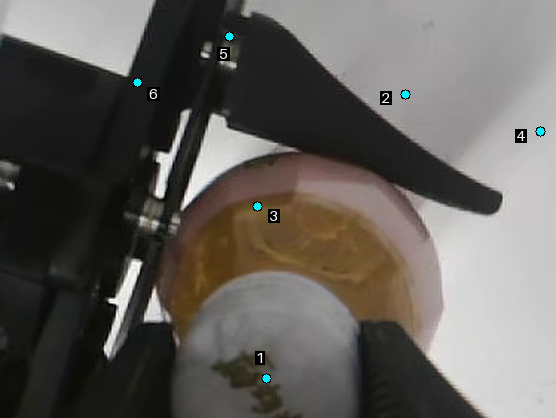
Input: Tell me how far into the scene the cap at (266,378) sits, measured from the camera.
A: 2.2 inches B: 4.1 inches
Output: B: 4.1 inches
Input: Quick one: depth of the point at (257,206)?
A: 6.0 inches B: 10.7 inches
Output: A: 6.0 inches
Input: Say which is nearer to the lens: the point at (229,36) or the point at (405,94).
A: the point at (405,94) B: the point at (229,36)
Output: B: the point at (229,36)
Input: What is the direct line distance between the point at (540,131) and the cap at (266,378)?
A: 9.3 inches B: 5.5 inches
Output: A: 9.3 inches
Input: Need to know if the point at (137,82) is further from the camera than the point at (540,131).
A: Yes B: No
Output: B: No
